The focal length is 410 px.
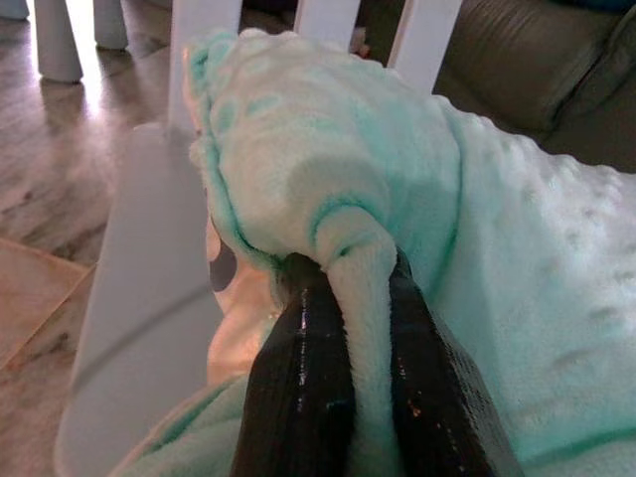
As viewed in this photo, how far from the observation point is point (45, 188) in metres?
0.696

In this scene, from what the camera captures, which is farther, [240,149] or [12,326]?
[12,326]

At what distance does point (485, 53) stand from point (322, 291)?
1116 millimetres

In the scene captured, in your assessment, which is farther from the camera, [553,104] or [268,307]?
[553,104]

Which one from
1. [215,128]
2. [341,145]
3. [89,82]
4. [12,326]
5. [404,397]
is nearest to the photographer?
[404,397]

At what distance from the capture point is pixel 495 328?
10.6 centimetres

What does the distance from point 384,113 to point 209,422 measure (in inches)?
3.94

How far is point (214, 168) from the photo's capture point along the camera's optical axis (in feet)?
0.375

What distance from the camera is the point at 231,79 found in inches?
5.57

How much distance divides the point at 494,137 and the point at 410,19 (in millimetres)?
258

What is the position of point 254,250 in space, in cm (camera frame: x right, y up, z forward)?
(-1.7, -0.3, 10.2)

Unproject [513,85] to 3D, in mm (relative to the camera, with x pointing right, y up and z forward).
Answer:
(432, 343, 909)

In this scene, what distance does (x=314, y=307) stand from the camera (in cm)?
6.7

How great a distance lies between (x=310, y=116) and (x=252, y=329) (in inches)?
2.37

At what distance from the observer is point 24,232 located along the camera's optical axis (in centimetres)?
61.6

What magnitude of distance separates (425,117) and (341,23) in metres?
0.232

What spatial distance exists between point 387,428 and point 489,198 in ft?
0.327

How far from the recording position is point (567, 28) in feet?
2.703

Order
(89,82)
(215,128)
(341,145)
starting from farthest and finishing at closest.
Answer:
(89,82) > (215,128) > (341,145)

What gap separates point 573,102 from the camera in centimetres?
80.4

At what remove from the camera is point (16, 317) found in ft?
1.715

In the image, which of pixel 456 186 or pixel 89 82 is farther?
pixel 89 82

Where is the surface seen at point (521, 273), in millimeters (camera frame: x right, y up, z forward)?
(59, -11, 120)
